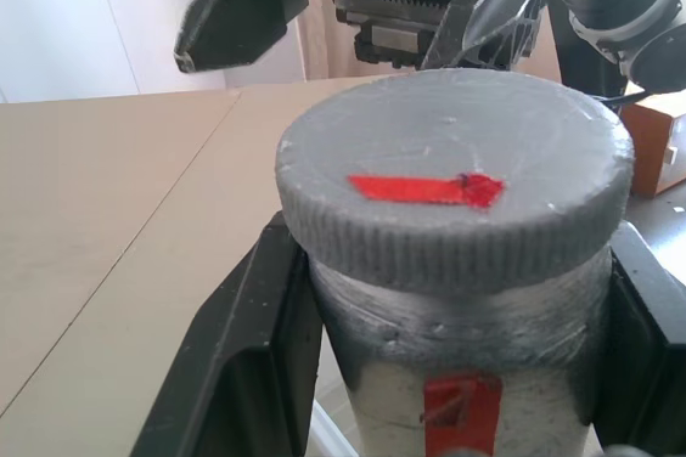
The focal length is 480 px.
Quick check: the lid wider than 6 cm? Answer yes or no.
no
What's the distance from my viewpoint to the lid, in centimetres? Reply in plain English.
Roughly 5.9 cm from the viewpoint.
